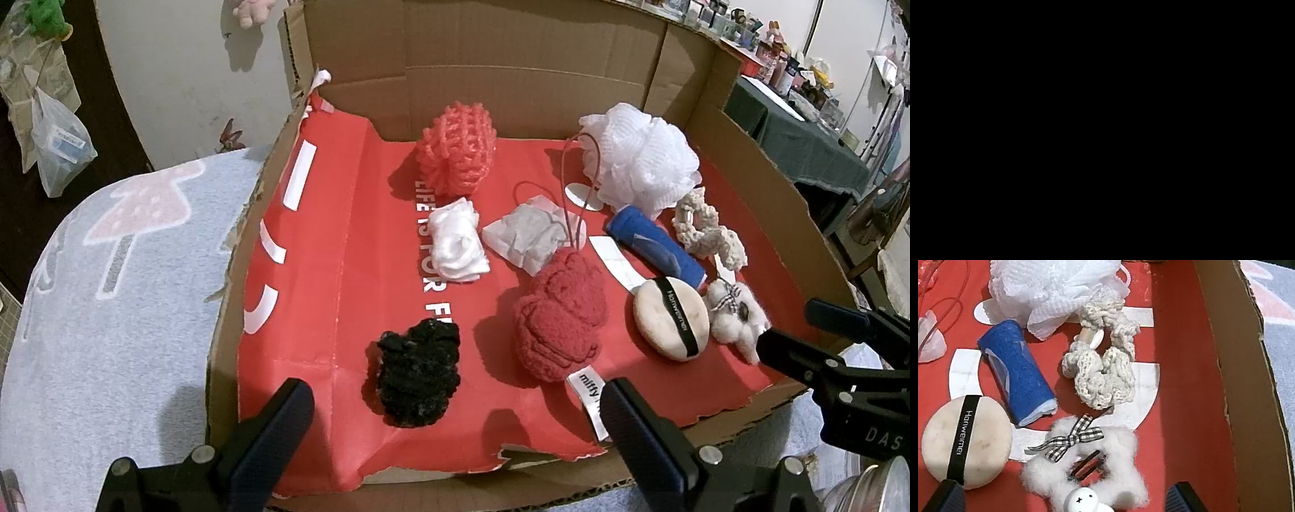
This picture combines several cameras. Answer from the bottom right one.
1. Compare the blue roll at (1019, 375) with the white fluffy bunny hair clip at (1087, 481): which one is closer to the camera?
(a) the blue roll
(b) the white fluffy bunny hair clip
b
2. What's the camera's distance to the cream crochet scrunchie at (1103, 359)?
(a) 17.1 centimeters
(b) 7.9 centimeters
a
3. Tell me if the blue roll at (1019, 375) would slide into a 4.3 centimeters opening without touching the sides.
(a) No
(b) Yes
b
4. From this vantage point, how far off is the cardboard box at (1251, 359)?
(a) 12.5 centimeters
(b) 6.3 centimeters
a
